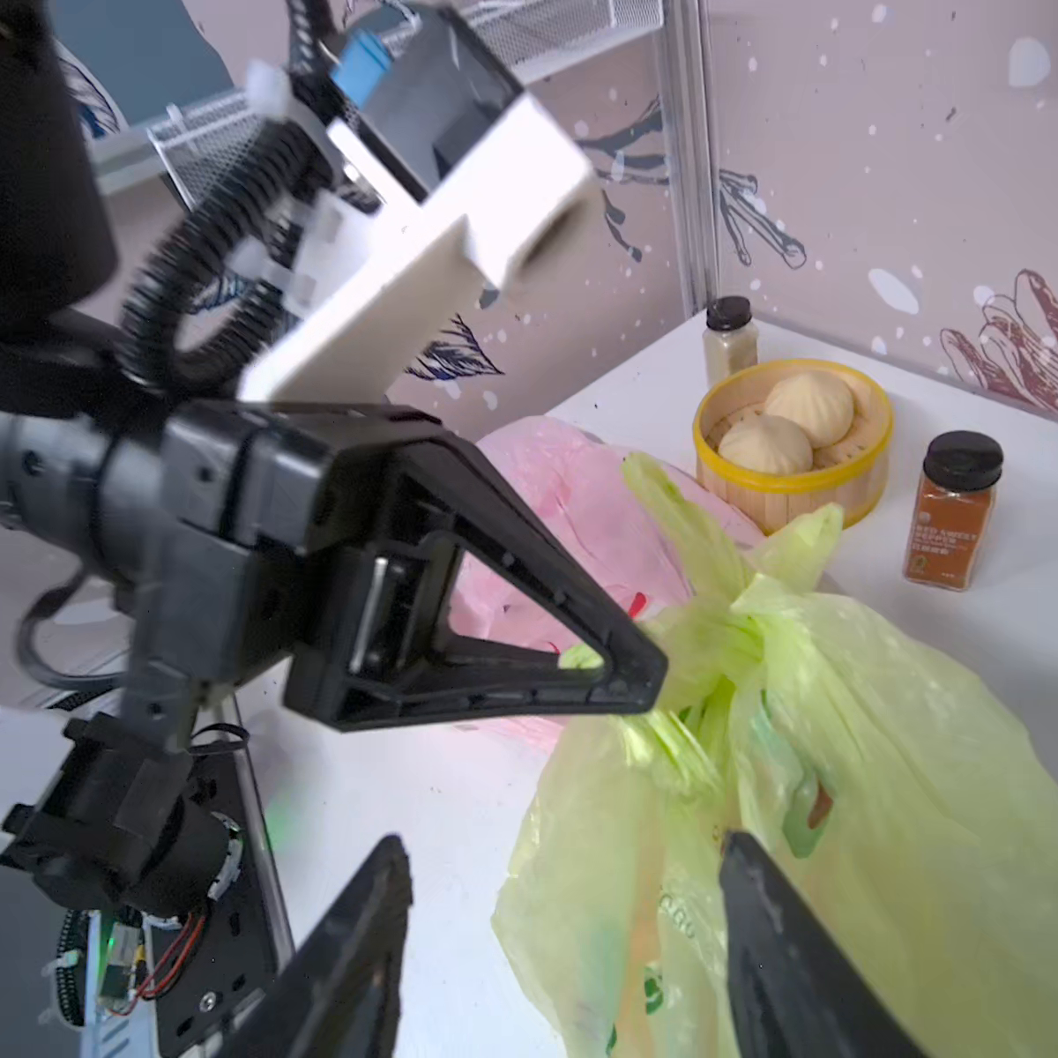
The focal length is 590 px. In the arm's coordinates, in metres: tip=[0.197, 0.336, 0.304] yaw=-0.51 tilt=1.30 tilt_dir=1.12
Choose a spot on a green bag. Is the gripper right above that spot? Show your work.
Green bag: at (818, 736)
Where the gripper would land: below the picture
Gap right in the picture ≈ 0.057 m
Gap up in the picture ≈ 0.046 m
Picture right, in the arm's axes = (cos(yaw), sin(yaw)) = (cos(-0.51), sin(-0.51)) = (0.873, -0.488)
Picture up, in the arm's axes = (-sin(yaw), cos(yaw)) = (0.488, 0.873)
Move = gap right × picture right + gap up × picture up = 0.057 × (0.873, -0.488) + 0.046 × (0.488, 0.873) = (0.072, 0.012) m
Target = tip + move = (0.197, 0.336) + (0.072, 0.012) = (0.269, 0.348) m
Distance to move = √(0.072² + 0.012²) = 0.073 m
Lined up (within 0.02 m)? 0.073 ≥ 0.02, so no
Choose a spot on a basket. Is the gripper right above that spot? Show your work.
Basket: at (848, 479)
Where the gripper would land: below the picture
Gap right in the picture ≈ 0.177 m
Gap up in the picture ≈ 0.329 m
Picture right, in the arm's axes = (cos(yaw), sin(yaw)) = (cos(-0.51), sin(-0.51)) = (0.873, -0.488)
Picture up, in the arm's axes = (-sin(yaw), cos(yaw)) = (0.488, 0.873)
Move = gap right × picture right + gap up × picture up = 0.177 × (0.873, -0.488) + 0.329 × (0.488, 0.873) = (0.315, 0.201) m
Target = tip + move = (0.197, 0.336) + (0.315, 0.201) = (0.512, 0.537) m
Distance to move = √(0.315² + 0.201²) = 0.374 m
Lined up (within 0.02 m)? 0.374 ≥ 0.02, so no
